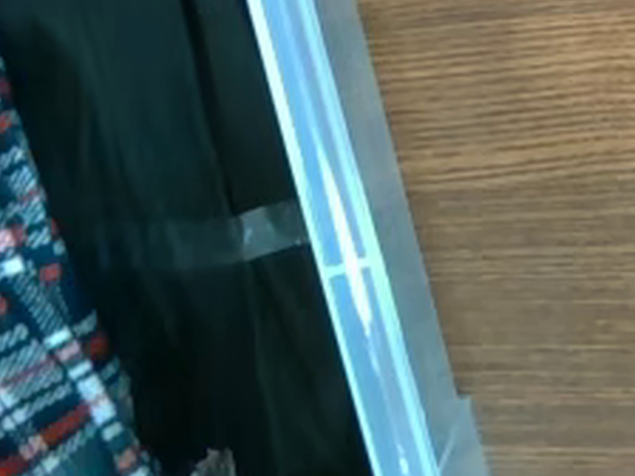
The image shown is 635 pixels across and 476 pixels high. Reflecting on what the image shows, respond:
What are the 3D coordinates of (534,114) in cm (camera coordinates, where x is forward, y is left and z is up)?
(27.7, -6.7, 3.8)

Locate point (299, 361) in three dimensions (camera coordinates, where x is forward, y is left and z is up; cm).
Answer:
(25.7, 0.4, -3.3)

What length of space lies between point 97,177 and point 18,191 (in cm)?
2.1

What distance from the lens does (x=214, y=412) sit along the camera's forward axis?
263 millimetres

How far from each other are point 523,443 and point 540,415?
11 mm

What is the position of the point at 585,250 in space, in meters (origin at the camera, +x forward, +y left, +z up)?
(0.278, -0.083, -0.004)

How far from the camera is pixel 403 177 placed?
0.957 ft

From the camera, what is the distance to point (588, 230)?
0.909 feet

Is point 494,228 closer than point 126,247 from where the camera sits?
No

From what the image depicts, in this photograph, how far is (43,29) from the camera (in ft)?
0.790

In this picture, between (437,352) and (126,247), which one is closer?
(126,247)

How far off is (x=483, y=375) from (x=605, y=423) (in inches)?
1.61

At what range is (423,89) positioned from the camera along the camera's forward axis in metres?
0.287

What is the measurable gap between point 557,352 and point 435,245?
5.1cm

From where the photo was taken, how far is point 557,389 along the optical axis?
0.287 m

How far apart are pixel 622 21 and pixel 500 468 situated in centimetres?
14.7

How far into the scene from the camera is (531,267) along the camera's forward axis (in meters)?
0.284

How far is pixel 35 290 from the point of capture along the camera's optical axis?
0.234m

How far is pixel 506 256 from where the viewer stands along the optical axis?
286 mm

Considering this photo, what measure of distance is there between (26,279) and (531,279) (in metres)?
0.144
